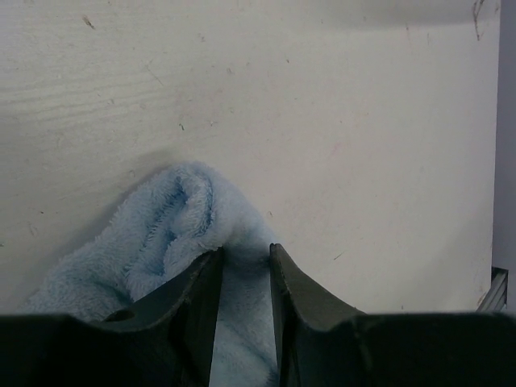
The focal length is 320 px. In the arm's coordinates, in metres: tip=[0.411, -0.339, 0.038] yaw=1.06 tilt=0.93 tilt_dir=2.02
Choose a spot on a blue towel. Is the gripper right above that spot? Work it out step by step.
Blue towel: pixel (187, 213)
Where the gripper would land: (245, 248)
Gap right in the image ≈ -0.026 m
Gap up in the image ≈ 0.018 m
Image right, in the arm's axes = (cos(yaw), sin(yaw)) = (cos(1.06), sin(1.06)) = (0.489, 0.872)
Image up, in the arm's axes = (-sin(yaw), cos(yaw)) = (-0.872, 0.489)
Move = gap right × image right + gap up × image up = -0.026 × (0.489, 0.872) + 0.018 × (-0.872, 0.489) = (-0.028, -0.014) m
Target = tip + move = (0.411, -0.339) + (-0.028, -0.014) = (0.383, -0.353) m
Length of the move = √((-0.028)² + (-0.014)²) = 0.031 m
Lined up (within 0.02 m)? 0.031 ≥ 0.02, so no
